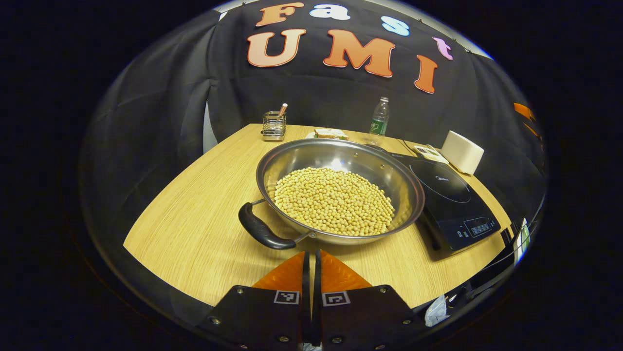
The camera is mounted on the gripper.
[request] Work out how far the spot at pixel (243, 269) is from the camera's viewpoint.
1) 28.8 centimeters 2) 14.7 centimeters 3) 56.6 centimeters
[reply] 2)
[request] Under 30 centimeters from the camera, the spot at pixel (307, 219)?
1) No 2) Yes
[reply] 2)
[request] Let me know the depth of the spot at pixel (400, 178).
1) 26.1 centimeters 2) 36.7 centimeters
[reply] 1)
